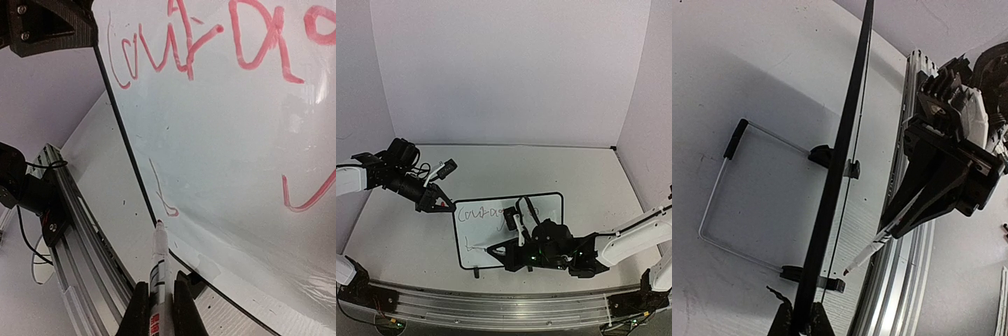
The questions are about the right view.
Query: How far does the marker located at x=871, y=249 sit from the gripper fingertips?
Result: About 120 millimeters.
